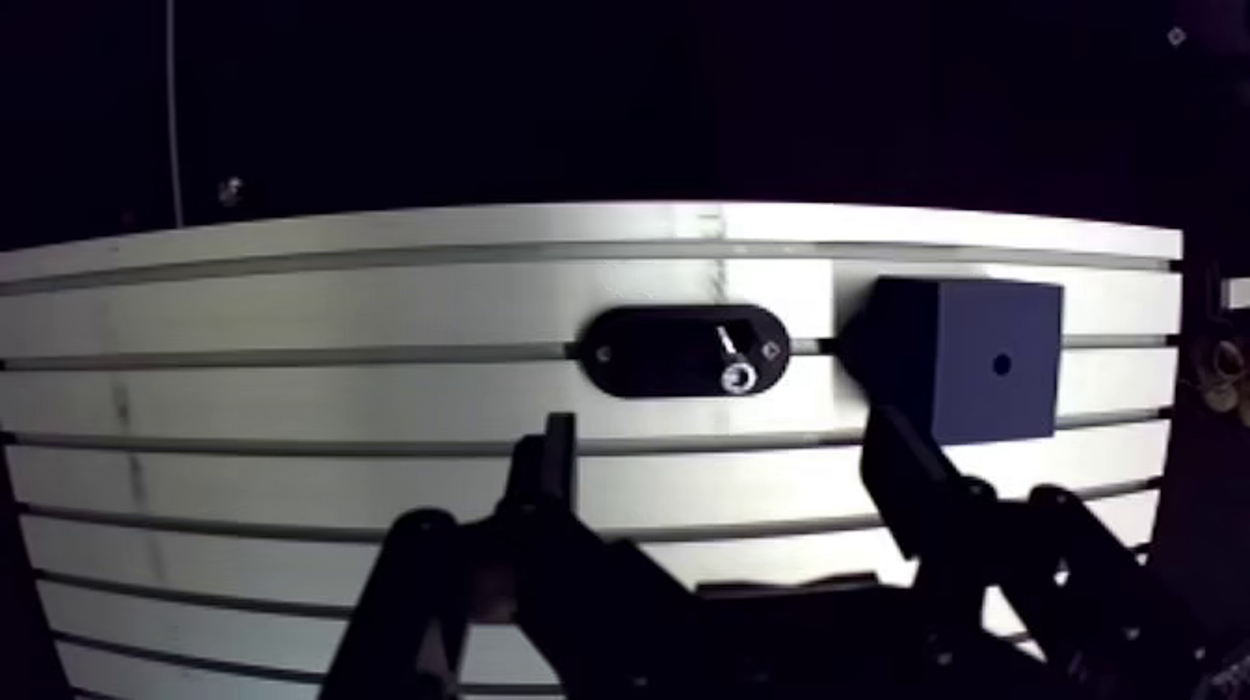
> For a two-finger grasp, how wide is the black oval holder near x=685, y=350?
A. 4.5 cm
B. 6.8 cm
A
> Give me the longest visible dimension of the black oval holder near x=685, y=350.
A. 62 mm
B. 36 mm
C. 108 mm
C
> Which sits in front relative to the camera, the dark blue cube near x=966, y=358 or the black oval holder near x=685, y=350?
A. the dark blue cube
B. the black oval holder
A
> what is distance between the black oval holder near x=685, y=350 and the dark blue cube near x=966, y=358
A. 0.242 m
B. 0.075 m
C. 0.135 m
C
